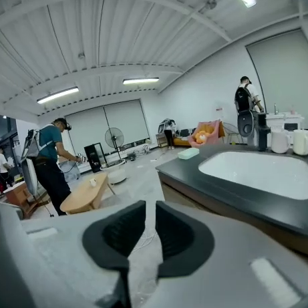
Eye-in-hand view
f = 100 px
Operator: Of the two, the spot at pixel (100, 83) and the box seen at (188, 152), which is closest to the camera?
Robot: The box seen at (188, 152).
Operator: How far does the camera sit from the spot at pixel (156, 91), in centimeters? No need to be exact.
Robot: 464 centimeters.
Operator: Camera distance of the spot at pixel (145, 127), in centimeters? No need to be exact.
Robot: 481 centimeters.
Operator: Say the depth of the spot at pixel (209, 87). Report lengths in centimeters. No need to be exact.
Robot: 252 centimeters.
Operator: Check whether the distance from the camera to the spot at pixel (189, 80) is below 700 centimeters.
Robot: Yep.
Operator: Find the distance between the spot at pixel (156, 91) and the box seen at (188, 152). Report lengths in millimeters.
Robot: 5149 millimeters.
